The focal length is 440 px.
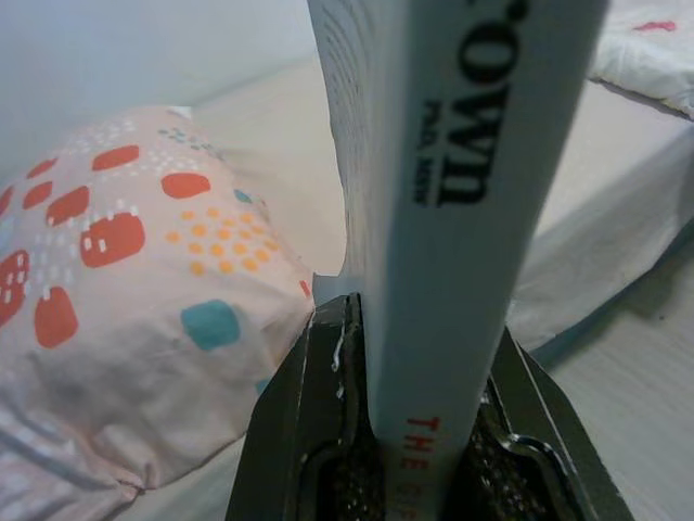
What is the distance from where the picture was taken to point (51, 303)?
453 millimetres

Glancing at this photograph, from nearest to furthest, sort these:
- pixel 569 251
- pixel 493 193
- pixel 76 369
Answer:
pixel 493 193 < pixel 76 369 < pixel 569 251

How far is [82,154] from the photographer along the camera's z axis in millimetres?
615

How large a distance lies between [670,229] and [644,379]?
0.295 metres

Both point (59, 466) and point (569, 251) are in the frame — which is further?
point (569, 251)

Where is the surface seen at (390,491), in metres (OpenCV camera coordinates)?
(0.006, 0.036, 0.068)

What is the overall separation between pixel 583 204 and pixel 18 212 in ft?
2.599

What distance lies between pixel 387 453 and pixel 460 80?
5.0cm

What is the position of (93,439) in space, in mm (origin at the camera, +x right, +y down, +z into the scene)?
(-269, 188, 464)

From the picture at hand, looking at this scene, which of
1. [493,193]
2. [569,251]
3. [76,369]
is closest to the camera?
[493,193]

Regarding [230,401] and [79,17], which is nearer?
[230,401]

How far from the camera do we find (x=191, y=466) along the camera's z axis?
19.32 inches

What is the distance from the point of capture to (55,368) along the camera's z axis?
443 mm

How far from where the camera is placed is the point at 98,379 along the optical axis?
0.454 m

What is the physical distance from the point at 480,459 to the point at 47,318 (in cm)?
50.6

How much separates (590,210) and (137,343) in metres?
0.649

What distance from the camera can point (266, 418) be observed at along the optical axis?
64 mm

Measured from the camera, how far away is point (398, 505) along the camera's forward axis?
0.229 feet

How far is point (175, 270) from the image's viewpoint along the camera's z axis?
0.460 metres

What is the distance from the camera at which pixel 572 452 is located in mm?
59

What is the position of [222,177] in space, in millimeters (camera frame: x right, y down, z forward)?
(-166, -108, 581)

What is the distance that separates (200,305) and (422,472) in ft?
1.396
